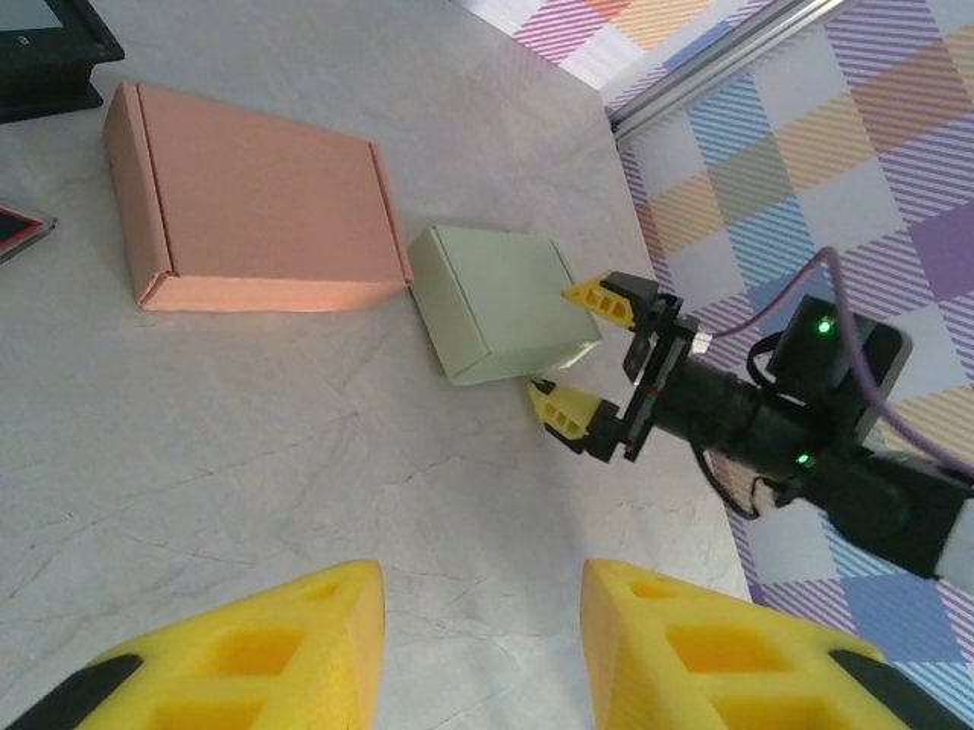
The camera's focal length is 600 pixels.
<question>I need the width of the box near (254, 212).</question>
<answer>0.110 m wide.</answer>
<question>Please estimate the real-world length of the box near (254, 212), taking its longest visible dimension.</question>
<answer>It's 0.154 m long.</answer>
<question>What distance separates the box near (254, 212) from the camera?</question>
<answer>The depth is 0.313 m.</answer>
